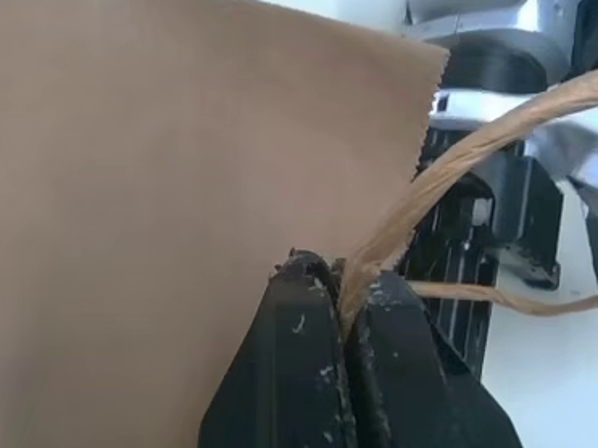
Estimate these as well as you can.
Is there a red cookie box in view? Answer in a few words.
No, there isn't one.

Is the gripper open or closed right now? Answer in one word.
Closed

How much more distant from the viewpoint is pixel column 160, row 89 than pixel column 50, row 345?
2.6 cm.

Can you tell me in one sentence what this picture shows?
Black, scuffed gripper fingers pinch a twisted brown cord in front of what looks like a brown paper bag with a jagged edge, with black and silver equipment behind it.

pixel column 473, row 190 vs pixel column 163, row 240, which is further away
Pixel column 473, row 190.

